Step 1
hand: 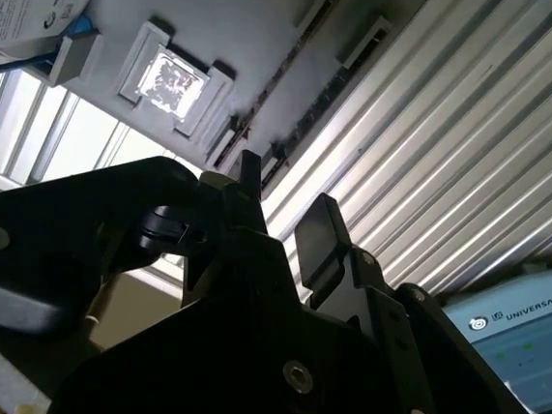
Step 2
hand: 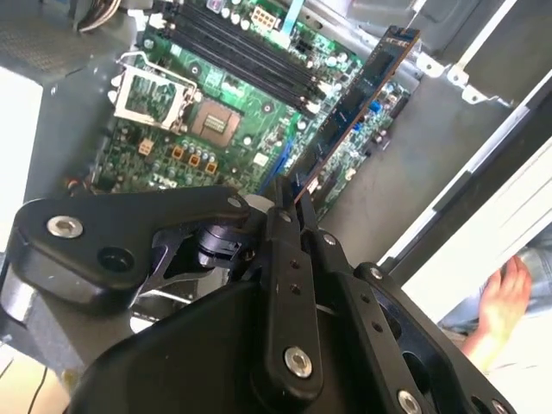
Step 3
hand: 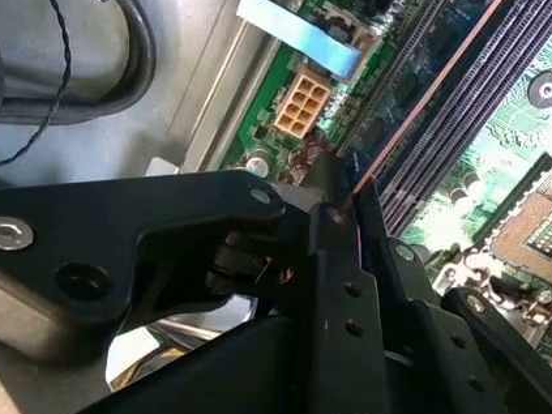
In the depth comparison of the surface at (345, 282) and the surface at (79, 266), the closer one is the surface at (79, 266).
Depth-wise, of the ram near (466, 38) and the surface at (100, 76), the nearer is the ram near (466, 38).
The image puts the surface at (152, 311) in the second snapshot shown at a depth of 0.271m.
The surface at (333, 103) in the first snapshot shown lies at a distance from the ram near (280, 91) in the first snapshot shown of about 0.038m.
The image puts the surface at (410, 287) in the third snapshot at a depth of 0.108m.
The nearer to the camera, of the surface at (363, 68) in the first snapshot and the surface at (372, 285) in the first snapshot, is the surface at (372, 285) in the first snapshot.
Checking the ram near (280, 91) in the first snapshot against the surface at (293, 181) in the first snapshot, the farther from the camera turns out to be the surface at (293, 181) in the first snapshot.
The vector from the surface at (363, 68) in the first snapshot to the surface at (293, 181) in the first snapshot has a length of 0.102m.
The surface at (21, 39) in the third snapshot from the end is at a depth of 0.184m.
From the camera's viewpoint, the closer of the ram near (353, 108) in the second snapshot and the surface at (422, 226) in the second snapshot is the ram near (353, 108) in the second snapshot.
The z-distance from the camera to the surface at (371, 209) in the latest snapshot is 0.137m.
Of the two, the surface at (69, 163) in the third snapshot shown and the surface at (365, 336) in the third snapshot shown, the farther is the surface at (69, 163) in the third snapshot shown.
